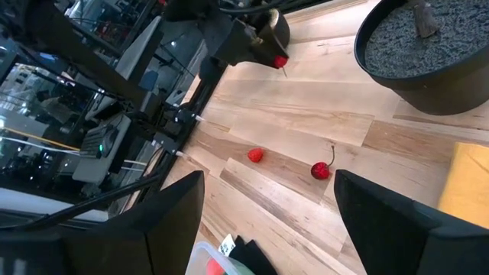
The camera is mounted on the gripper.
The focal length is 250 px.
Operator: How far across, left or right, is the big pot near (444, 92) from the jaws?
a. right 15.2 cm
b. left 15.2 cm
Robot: a
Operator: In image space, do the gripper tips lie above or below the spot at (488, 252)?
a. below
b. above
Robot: b
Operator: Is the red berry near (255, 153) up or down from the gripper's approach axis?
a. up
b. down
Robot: b
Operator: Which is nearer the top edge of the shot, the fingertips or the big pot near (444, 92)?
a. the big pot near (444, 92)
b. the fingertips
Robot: a
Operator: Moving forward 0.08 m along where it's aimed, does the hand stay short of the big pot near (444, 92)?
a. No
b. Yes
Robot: b
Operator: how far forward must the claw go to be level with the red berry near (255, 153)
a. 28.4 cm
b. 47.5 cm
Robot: a
